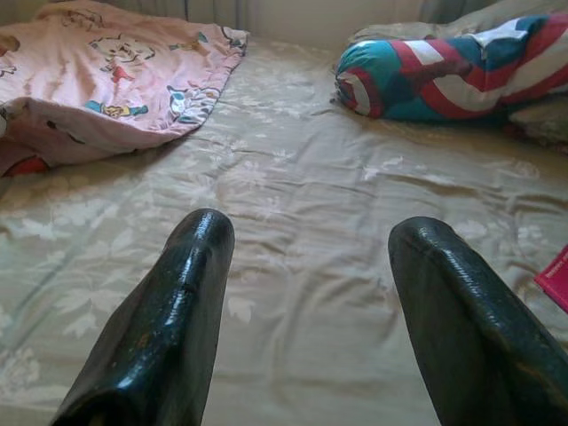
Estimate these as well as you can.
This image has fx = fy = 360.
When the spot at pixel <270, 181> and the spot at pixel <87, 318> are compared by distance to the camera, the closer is the spot at pixel <87, 318>.
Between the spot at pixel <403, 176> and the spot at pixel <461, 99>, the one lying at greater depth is the spot at pixel <461, 99>.
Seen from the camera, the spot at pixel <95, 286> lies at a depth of 43.1 centimetres.
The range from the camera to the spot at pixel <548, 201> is 73.3 centimetres.
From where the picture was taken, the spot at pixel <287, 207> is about 61.2 centimetres away.
